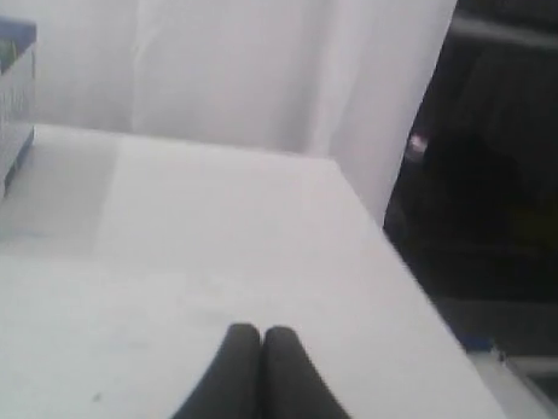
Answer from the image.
Estimate the camera's range to point x=62, y=250.
479 millimeters.
From this vantage point, how far off is point x=102, y=362?
371 millimeters.
I'm checking: point x=277, y=296 further than 600 millimeters from the camera? (Y/N)
N.
What's the distance from my viewpoint to point x=331, y=173?
748 millimeters.
Check whether the distance from the camera to point x=423, y=213 is below 1300 millimeters. (Y/N)
N.
Estimate the camera's range to point x=546, y=168.
2131 millimeters.
